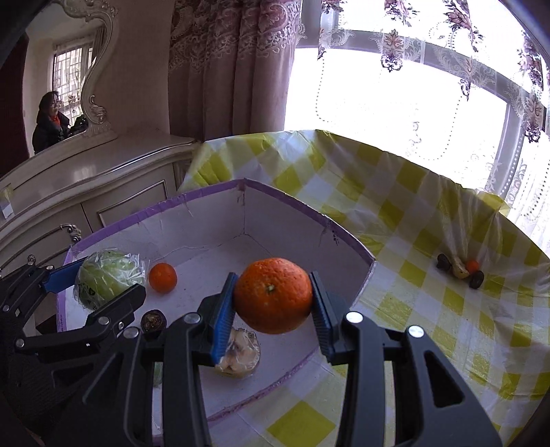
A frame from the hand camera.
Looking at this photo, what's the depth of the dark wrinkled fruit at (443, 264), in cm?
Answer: Approximately 34.1 centimetres.
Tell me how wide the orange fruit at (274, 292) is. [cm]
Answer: Approximately 3.8 centimetres.
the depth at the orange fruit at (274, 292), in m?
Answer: Approximately 0.093 metres.
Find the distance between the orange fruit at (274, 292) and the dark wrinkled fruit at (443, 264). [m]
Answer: Approximately 0.442 metres.
